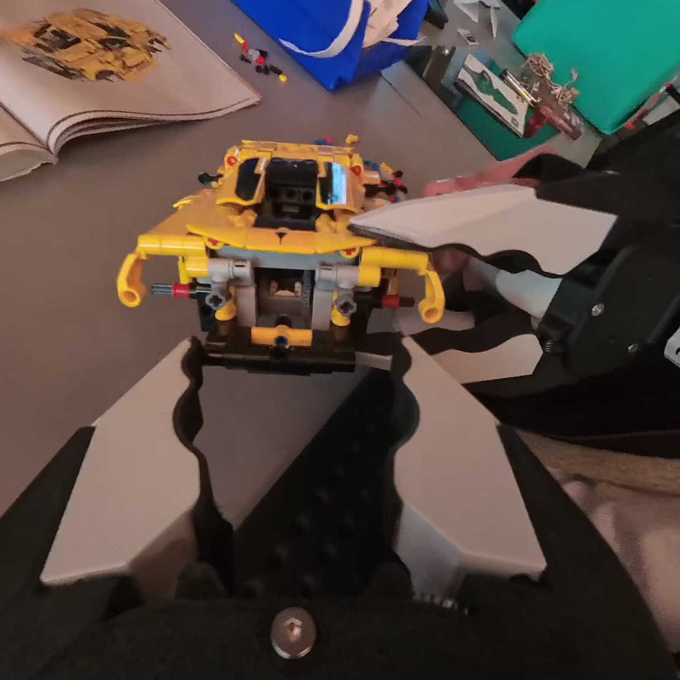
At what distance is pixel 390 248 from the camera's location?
143 millimetres

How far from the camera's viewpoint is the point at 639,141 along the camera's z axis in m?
1.184

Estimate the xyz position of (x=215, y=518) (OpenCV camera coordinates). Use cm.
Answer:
(-7.3, 10.4, 20.3)

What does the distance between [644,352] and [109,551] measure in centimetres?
24.1

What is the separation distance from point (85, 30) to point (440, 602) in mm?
503

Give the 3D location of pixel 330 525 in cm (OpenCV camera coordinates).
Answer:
(-0.7, 11.6, 22.3)

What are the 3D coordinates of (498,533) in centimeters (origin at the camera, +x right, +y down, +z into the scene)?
(2.7, 3.4, 6.7)

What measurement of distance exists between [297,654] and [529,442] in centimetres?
31.1

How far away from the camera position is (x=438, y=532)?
6.5 centimetres

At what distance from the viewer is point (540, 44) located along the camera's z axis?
1.178 m

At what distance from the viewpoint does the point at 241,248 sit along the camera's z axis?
12.9 centimetres

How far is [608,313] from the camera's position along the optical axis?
0.181m

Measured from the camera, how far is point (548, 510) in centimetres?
7.2

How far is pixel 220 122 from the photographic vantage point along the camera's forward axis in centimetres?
39.1

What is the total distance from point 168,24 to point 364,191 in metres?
0.415

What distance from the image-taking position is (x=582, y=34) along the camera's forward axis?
112.3cm

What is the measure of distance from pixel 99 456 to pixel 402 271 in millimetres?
386

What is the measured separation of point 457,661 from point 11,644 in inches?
2.35
